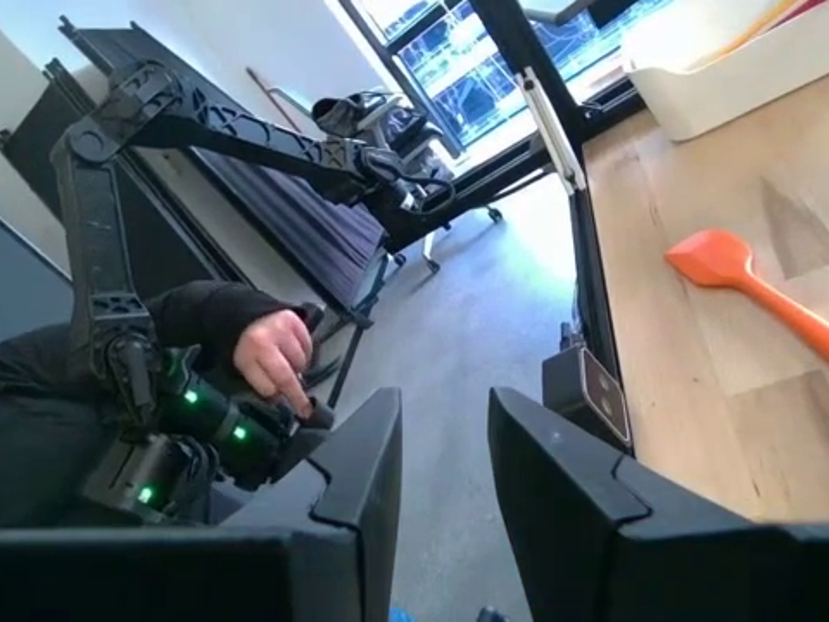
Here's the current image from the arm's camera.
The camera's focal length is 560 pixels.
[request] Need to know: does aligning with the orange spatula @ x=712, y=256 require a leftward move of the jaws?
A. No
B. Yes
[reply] A. No
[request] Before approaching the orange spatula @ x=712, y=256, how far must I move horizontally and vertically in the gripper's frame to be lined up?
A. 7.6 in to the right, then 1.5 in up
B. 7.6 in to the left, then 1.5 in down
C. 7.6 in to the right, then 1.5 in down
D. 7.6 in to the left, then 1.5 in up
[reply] C. 7.6 in to the right, then 1.5 in down
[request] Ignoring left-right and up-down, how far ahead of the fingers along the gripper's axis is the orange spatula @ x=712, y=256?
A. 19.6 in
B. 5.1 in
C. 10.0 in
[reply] C. 10.0 in
